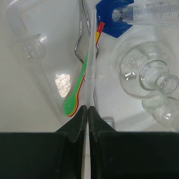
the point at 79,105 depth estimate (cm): 24.6
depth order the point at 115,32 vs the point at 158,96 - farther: point at 158,96
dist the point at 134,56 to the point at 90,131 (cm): 13.4
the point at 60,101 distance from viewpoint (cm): 23.8
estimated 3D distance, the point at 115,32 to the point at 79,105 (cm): 12.5
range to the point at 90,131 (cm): 8.2
